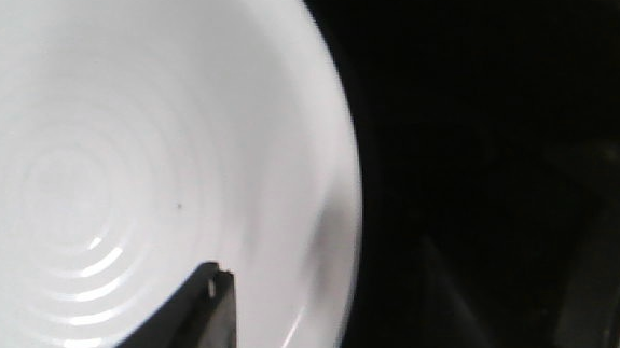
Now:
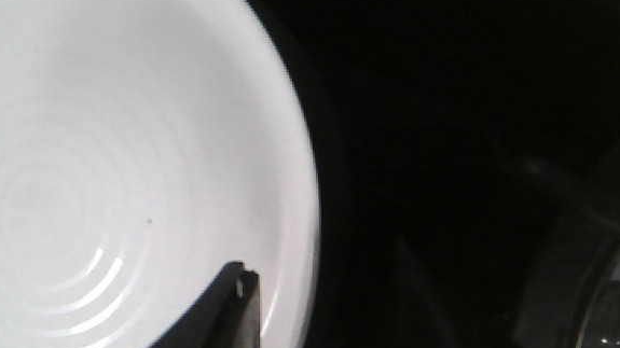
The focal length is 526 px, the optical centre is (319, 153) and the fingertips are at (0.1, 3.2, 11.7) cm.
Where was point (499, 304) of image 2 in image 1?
[538, 295]
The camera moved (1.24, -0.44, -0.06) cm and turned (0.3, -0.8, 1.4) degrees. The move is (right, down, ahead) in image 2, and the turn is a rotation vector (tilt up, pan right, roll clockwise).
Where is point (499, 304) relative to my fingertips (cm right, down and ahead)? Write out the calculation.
Match in image 1: (538, 295)
Lens distortion: small
Corrected for the turn = (538, 295) rotated by (-0.3, 0.8, -1.4) degrees = (550, 293)
Shift in x = 550 - 499 = 51 px
Pixels from centre = 550 - 319 = 231 px
Depth = (focal length × move right - pixels from centre × move ahead) / shift = (526 × 1.24 - 231 × (-0.06)) / 51 = (652.24 - (-13.86)) / 51 = 666.1 / 51 = 13.1 cm
Right of the camera = (x - centre x) × depth / focal length = (499 - 319) × 13.1 / 526 = 4.5 cm
Down from the camera = (y - centre y) × depth / focal length = (304 - 153) × 13.1 / 526 = 3.8 cm
From the fingertips = (right, down, depth) - fingertips = (4.5, 3.8, 13.1) - (0.1, 3.2, 11.7) = (4.4, 0.6, 1.4) cm
Would the fingertips close on that exact spot? maybe
